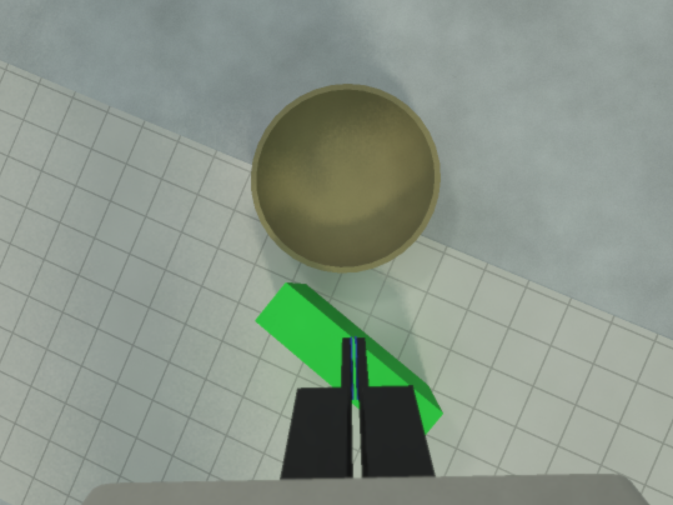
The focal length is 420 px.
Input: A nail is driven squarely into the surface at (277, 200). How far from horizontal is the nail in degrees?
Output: 39 degrees.
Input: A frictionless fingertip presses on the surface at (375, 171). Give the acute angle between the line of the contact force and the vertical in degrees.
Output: 0 degrees.
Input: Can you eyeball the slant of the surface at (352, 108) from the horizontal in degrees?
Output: 58 degrees.
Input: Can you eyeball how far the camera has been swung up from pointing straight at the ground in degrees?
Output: 8 degrees.
